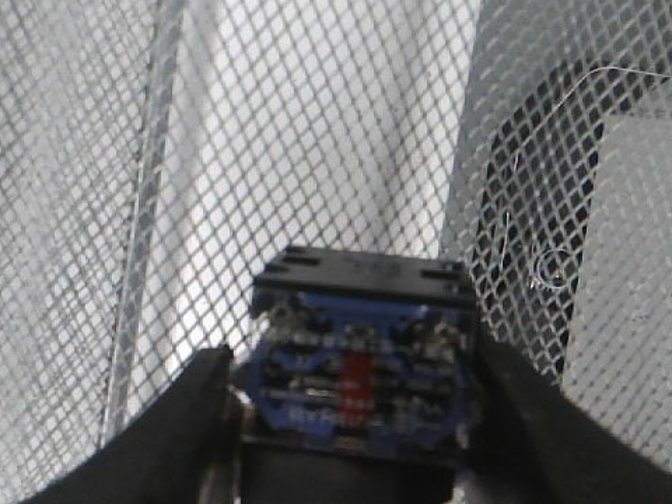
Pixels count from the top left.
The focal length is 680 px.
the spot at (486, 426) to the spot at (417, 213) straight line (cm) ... 13
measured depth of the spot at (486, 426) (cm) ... 10
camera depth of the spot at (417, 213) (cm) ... 23
